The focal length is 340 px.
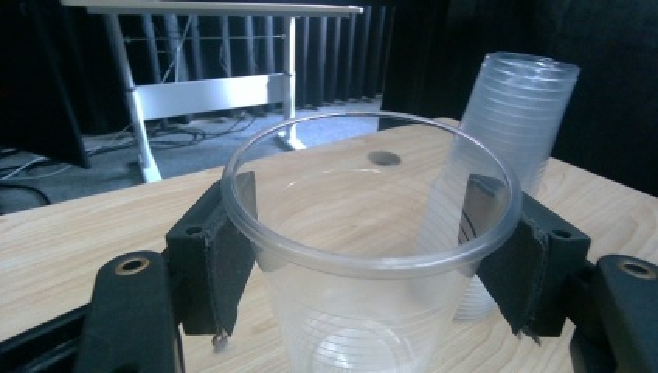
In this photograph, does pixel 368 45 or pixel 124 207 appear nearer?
pixel 124 207

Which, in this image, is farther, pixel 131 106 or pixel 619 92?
pixel 131 106

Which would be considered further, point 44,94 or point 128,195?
point 44,94

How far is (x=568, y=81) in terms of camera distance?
0.589 ft

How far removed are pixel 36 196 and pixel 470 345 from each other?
1.71 m

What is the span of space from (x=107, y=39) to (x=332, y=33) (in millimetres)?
1314

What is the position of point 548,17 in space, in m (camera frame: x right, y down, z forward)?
(0.761, -0.585, 1.158)

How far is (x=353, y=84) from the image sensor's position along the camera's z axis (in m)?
2.54

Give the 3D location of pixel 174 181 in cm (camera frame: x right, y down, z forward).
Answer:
(-18.7, -0.7, 40.8)

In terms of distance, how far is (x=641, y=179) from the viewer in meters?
1.05

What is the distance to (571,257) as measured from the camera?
0.07 meters

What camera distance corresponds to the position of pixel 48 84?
1.21 meters

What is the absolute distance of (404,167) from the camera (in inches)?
4.83

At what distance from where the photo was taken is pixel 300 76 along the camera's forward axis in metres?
2.29

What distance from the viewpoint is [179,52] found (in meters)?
1.78

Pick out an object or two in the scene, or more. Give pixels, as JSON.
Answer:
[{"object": "single clear plastic cup", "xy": [365, 257]}]

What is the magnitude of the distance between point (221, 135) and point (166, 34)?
0.59 metres

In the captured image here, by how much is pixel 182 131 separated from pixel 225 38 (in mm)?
604
